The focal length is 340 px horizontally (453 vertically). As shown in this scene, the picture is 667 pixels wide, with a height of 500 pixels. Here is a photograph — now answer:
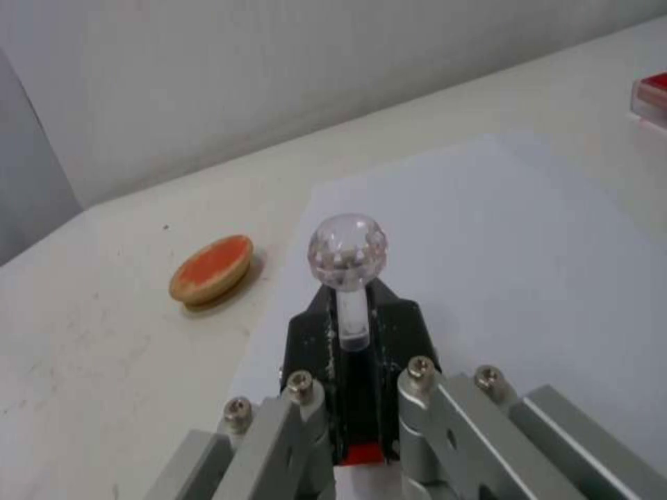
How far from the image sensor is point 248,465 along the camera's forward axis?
0.068 meters

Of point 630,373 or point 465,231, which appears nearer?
point 630,373

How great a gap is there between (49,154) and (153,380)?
0.725 meters

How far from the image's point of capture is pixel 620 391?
0.121m

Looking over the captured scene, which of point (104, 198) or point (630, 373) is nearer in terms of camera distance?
point (630, 373)

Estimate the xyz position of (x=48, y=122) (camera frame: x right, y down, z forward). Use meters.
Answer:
(-0.574, -0.197, 0.670)

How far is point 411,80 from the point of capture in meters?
0.523

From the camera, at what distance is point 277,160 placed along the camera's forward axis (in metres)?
0.506

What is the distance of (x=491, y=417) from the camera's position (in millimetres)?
69

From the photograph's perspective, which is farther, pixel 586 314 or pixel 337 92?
pixel 337 92

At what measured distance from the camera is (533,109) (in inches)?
13.54

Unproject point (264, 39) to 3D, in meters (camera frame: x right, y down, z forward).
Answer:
(-0.112, -0.256, 0.538)

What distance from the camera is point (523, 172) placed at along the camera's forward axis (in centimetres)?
25.8

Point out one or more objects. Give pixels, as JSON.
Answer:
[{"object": "stamp", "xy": [347, 260]}]

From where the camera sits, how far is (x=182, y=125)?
621 mm

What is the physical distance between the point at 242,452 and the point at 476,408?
1.97 inches

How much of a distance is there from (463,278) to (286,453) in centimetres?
14.2

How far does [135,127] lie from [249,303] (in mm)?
553
